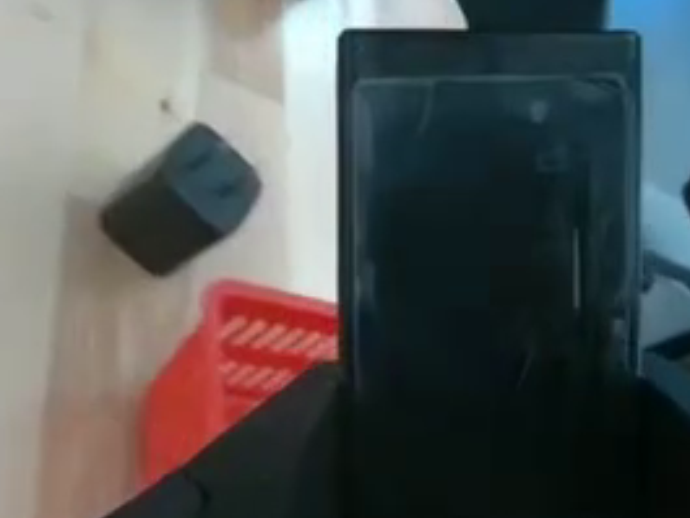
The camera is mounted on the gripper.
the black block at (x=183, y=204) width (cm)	3.1
